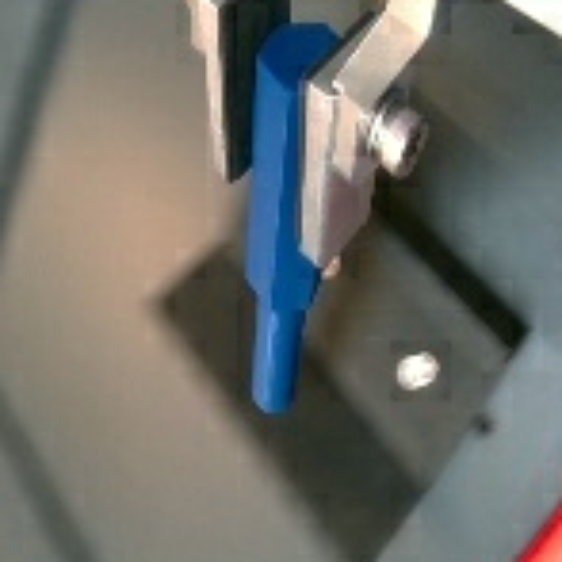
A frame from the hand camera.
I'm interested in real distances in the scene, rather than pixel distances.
<question>Measure how far the point at (143, 491) and the point at (414, 200) are from each other.</question>
<answer>0.183 meters.</answer>
<question>Could you check if the point at (143, 491) is closer to the camera than 0.64 meters?</question>
<answer>Yes.</answer>
<question>closest to cam between the point at (414, 200) and the point at (181, 426)?</question>
<answer>The point at (414, 200).</answer>
